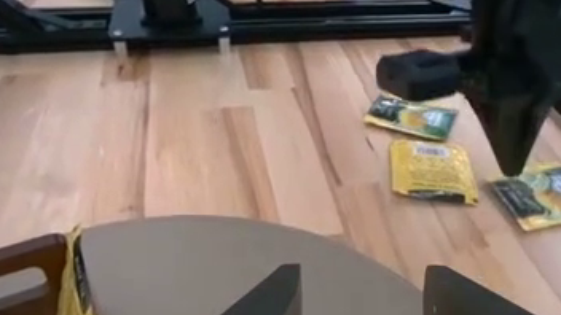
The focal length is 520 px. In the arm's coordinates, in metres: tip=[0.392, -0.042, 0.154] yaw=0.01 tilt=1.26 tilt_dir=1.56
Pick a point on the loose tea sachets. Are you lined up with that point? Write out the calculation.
Loose tea sachets: at (434, 169)
Going straight down, the gripper lands: below the picture
Offset right in the picture ≈ 0.090 m
Offset up in the picture ≈ 0.266 m
Picture right, in the arm's axes = (cos(yaw), sin(yaw)) = (cos(0.01), sin(0.01)) = (1.000, 0.010)
Picture up, in the arm's axes = (-sin(yaw), cos(yaw)) = (-0.010, 1.000)
Move = offset right × picture right + offset up × picture up = 0.090 × (1.000, 0.010) + 0.266 × (-0.010, 1.000) = (0.087, 0.267) m
New position = tip + move = (0.392, -0.042) + (0.087, 0.267) = (0.479, 0.225) m
Distance to move = √(0.087² + 0.267²) = 0.281 m
Lined up (within 0.02 m)? 0.281 ≥ 0.02, so no
